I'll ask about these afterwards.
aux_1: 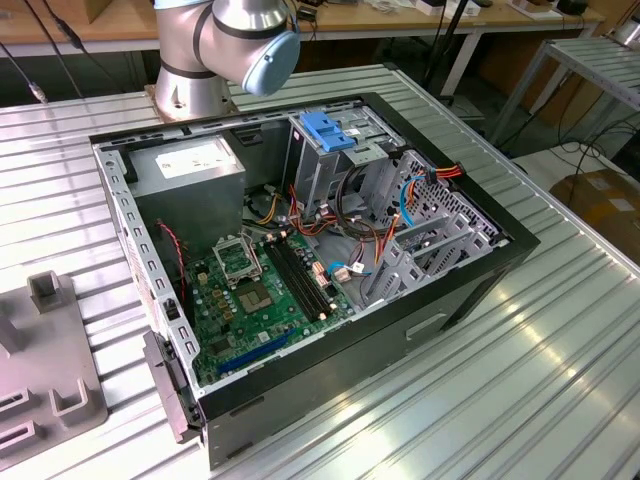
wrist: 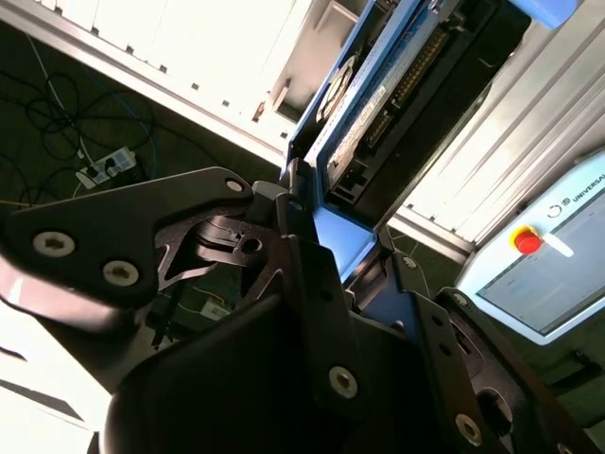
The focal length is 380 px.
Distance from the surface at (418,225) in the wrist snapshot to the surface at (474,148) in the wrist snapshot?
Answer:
12.8 cm.
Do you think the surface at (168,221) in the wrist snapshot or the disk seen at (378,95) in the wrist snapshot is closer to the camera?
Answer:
The surface at (168,221) in the wrist snapshot.
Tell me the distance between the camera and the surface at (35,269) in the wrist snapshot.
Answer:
6.1 cm.
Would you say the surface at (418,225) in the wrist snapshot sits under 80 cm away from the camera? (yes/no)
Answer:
Yes.
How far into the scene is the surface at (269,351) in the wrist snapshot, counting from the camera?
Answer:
7.2 cm.
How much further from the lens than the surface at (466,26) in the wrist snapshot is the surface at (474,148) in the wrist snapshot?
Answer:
36.8 cm.
